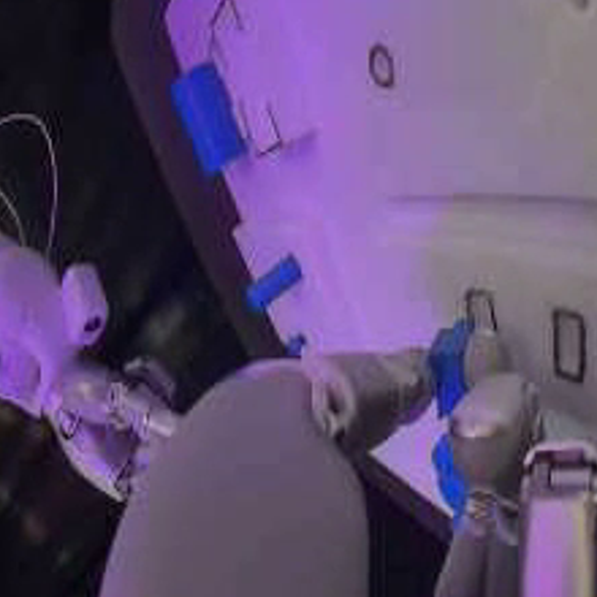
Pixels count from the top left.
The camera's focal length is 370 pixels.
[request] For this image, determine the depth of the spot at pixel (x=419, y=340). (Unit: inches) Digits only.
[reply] 7.1
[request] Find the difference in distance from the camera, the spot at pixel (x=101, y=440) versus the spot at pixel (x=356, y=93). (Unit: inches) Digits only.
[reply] 6.7
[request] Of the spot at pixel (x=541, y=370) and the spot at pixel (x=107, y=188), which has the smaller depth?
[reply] spot at pixel (x=541, y=370)
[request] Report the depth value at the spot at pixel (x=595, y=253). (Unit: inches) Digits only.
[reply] 3.2
